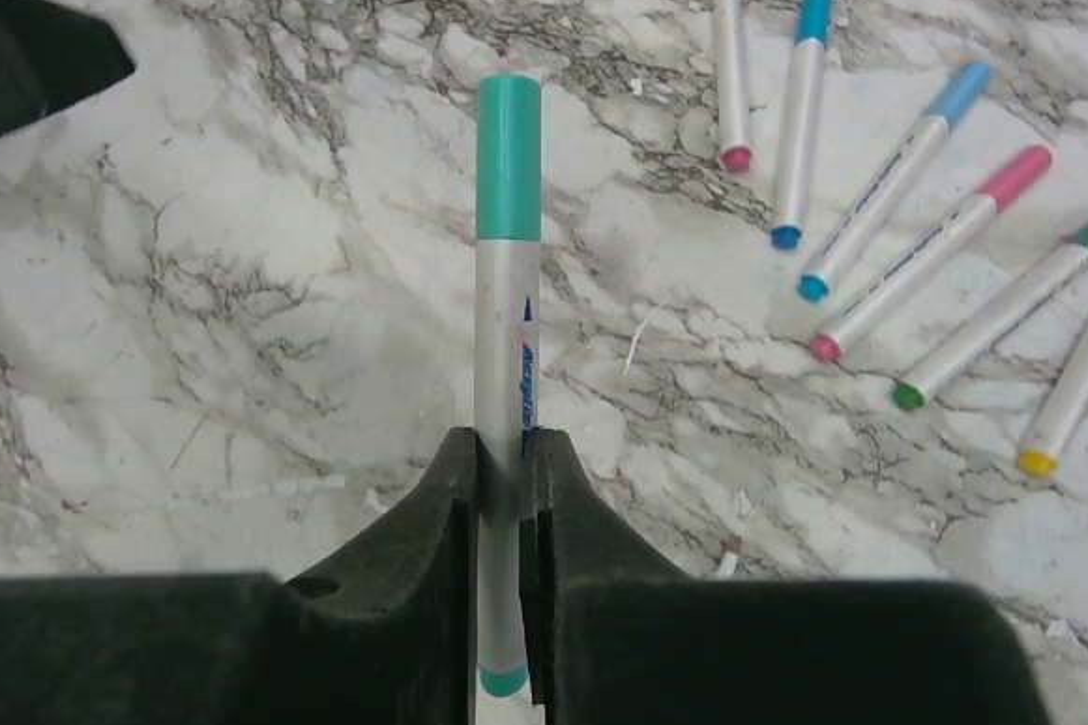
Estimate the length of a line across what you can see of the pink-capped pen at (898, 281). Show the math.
Actual size ≈ 12.4 cm
Edges: (817, 356), (1045, 148)
Size in pixels = √((1045 - 817)² + (356 - 148)²) = 309 px
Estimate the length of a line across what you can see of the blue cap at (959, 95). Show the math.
Actual size ≈ 2.8 cm
Edges: (942, 116), (986, 64)
Size in pixels = √((986 - 942)² + (116 - 64)²) = 68 px
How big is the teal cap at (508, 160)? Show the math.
Actual size ≈ 3.0 cm
Edges: (508, 75), (508, 238)
Size in pixels = 238 - 75 = 163 px
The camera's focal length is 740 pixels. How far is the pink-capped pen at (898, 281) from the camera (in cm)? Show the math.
Distance from the camera = focal length · actual size / size in pixels = 740 · 12.4 / 309 = 29.7 cm
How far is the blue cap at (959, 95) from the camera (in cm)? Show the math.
Distance from the camera = focal length · actual size / size in pixels = 740 · 2.8 / 68 = 30.5 cm
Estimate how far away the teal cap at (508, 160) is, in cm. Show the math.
Distance from the camera = focal length · actual size / size in pixels = 740 · 3.0 / 163 = 13.6 cm
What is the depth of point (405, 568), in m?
0.079
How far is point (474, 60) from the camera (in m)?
0.356
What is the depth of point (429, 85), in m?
0.358
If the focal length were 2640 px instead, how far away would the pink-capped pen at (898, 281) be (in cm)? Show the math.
Distance from the camera = focal length · actual size / size in pixels = 2640 · 12.4 / 309 = 105.9 cm
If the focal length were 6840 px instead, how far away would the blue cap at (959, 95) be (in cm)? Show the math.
Distance from the camera = focal length · actual size / size in pixels = 6840 · 2.8 / 68 = 281.6 cm
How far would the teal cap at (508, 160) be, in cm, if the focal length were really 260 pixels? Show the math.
Distance from the camera = focal length · actual size / size in pixels = 260 · 3.0 / 163 = 4.8 cm
